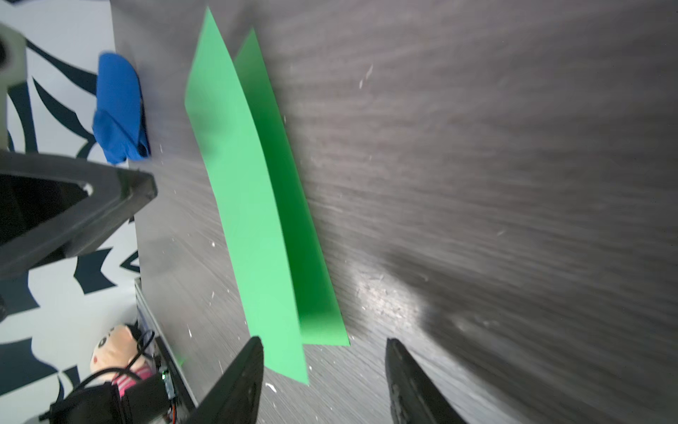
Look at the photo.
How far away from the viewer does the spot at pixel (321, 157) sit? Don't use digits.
thirteen centimetres
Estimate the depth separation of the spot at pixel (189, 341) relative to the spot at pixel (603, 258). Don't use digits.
twenty-eight centimetres
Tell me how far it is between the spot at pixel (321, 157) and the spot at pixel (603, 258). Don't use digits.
eleven centimetres
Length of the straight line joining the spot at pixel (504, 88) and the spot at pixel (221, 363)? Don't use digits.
thirty-two centimetres
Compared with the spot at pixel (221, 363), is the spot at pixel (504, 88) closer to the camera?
yep
